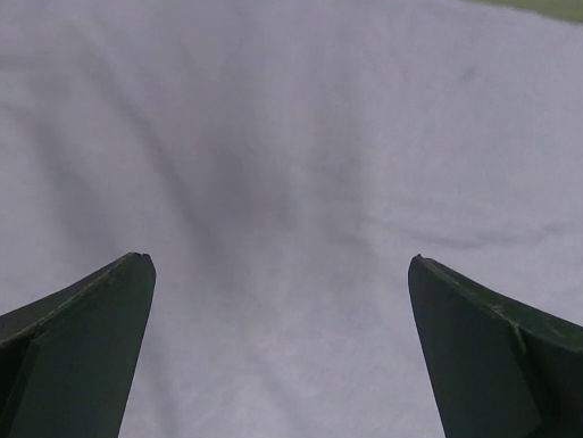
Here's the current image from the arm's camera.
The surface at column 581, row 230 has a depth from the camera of 9.6 inches.
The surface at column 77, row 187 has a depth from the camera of 8.2 inches.
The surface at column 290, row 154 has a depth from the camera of 8.7 inches.
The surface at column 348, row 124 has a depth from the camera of 8.8 inches.
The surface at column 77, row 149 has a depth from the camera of 8.2 inches.
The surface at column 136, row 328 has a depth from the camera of 5.2 inches.
